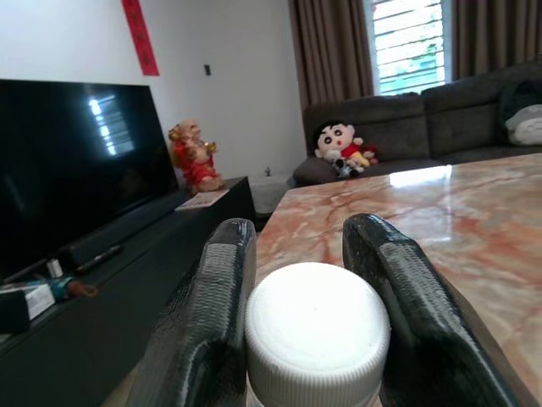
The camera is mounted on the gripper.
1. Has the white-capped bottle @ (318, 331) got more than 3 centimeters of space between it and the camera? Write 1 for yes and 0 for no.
1
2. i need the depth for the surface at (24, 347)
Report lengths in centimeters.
79.2 centimeters
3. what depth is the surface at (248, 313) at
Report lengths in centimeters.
6.6 centimeters
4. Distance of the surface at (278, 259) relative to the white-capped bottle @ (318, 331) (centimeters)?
49.1 centimeters
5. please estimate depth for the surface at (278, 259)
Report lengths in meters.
0.548 meters
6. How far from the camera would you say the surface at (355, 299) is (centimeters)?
6.7 centimeters
